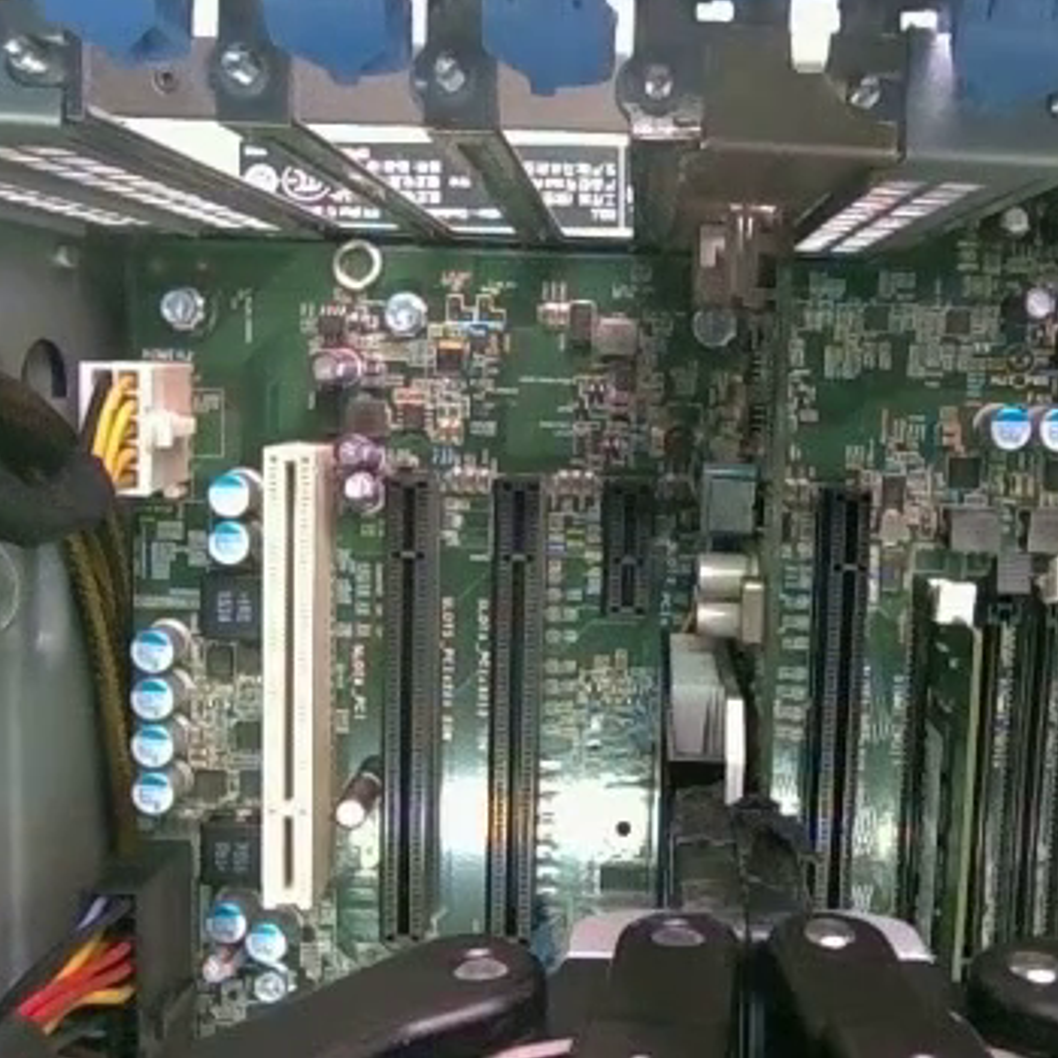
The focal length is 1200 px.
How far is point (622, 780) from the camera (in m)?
0.233
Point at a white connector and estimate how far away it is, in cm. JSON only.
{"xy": [295, 807], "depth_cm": 21.9}
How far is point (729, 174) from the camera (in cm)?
13.5
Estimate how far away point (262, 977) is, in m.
0.232
